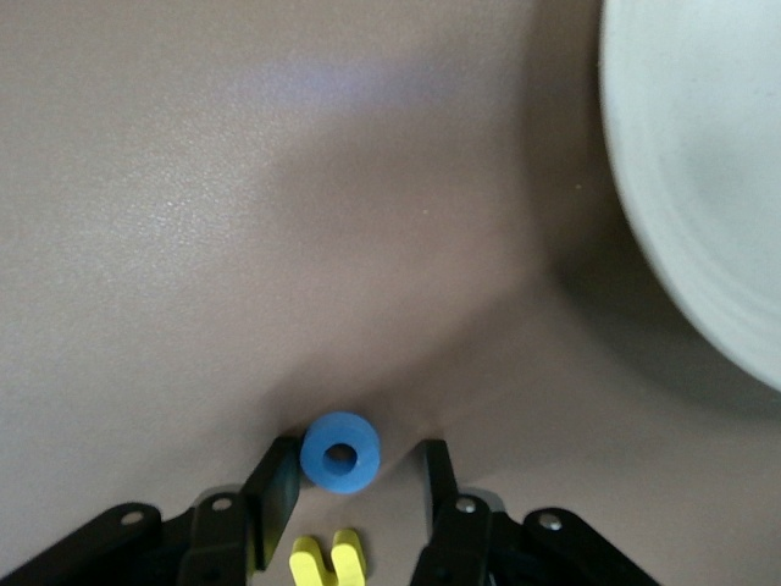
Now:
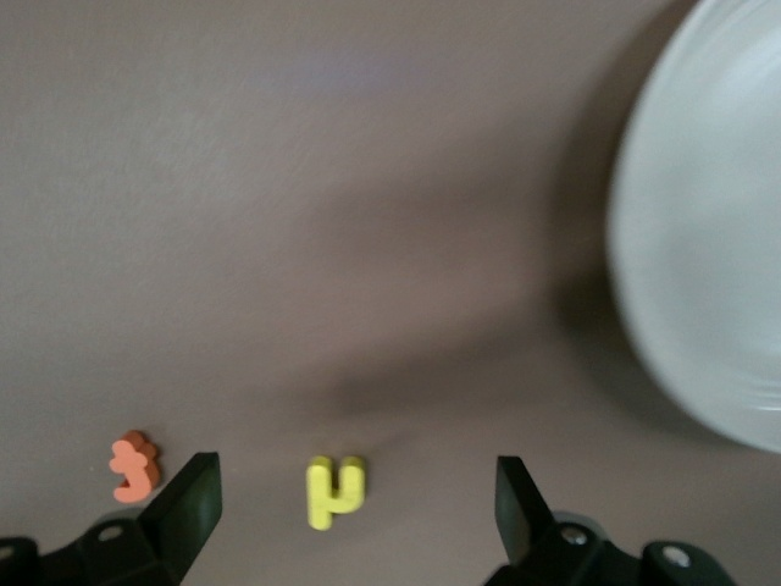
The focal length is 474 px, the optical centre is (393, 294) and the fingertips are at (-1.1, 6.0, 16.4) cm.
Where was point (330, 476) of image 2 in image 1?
[320, 562]
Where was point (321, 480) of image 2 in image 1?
[309, 570]
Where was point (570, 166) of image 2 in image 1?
[536, 94]
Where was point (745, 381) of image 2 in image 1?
out of view
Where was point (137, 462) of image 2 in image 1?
out of view
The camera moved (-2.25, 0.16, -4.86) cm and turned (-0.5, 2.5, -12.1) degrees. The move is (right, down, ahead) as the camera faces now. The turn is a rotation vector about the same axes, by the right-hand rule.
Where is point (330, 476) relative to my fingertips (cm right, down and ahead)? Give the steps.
Match in image 1: (320, 562)
Lens distortion: small
With the camera's turn undone = (320, 562) rotated by (0.5, -2.5, 12.1) degrees = (245, 536)
Disparity in x = 245 - 330 = -85 px
Pixels from centre = 245 - 393 = -148 px
Depth = (focal length * move right - pixels from centre * move ahead) / disparity = (474 * (-2.25) - (-148) * (-4.86)) / (-85) = (-1066.5 - 719.28) / (-85) = -1785.78 / (-85) = 21.0 cm
Right of the camera = (x - centre x) * depth / focal length = (330 - 393) * 21.0 / 474 = -2.8 cm
Down from the camera = (y - centre y) * depth / focal length = (476 - 294) * 21.0 / 474 = 8.1 cm
Offset = (right, down, depth) - fingertips = (-2.8, 8.1, 21.0) - (-1.1, 6.0, 16.4) = (-1.7, 2.1, 4.6) cm
Between the fingers? no
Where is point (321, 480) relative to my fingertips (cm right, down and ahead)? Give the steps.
Match in image 1: (309, 570)
Lens distortion: small
With the camera's turn undone = (309, 570) rotated by (0.5, -2.5, 12.1) degrees = (232, 542)
Disparity in x = 232 - 321 = -89 px
Pixels from centre = 232 - 393 = -161 px
Depth = (focal length * move right - pixels from centre * move ahead) / disparity = (474 * (-2.25) - (-161) * (-4.86)) / (-89) = (-1066.5 - 782.46) / (-89) = -1848.96 / (-89) = 20.8 cm
Right of the camera = (x - centre x) * depth / focal length = (321 - 393) * 20.8 / 474 = -3.2 cm
Down from the camera = (y - centre y) * depth / focal length = (480 - 294) * 20.8 / 474 = 8.2 cm
Offset = (right, down, depth) - fingertips = (-3.2, 8.2, 20.8) - (-1.1, 6.0, 16.4) = (-2.1, 2.2, 4.4) cm
Between the fingers? no
